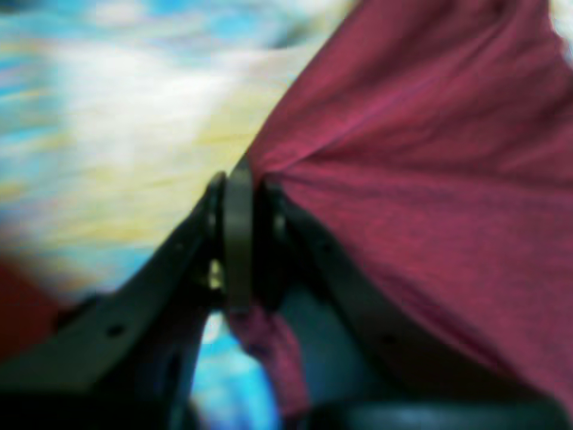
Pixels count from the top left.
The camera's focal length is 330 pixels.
i need the depth for pixel (21,172)
Roughly is fine.
Answer: Close to 0.11 meters.
i need the depth for pixel (2,165)
Roughly is fine.
Answer: Close to 0.11 meters.
i need the depth for pixel (196,246)
Roughly is fine.
Answer: Close to 0.08 meters.
i need the depth for pixel (94,44)
Roughly is fine.
Answer: Close to 0.12 meters.
i need the depth for pixel (524,212)
Roughly is fine.
Answer: Close to 0.18 meters.
i need the depth for pixel (568,159)
Roughly is fine.
Answer: Close to 0.22 meters.
Pixel (104,193) — depth? Roughly is fine.
Answer: Somewhere near 0.12 meters.
